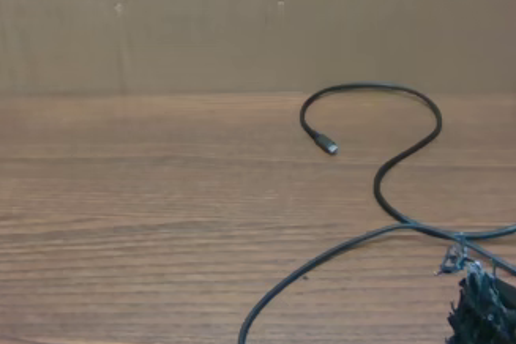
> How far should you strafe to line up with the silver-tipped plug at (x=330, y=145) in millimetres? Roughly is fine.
right 115
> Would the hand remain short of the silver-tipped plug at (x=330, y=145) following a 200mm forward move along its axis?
Yes
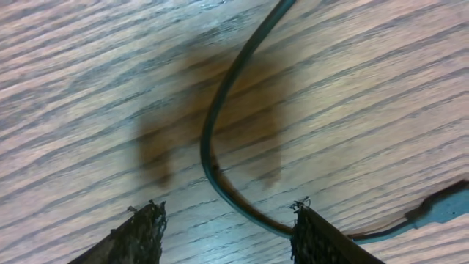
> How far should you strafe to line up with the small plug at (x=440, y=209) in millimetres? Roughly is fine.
right 103
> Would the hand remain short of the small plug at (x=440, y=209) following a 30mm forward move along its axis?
No
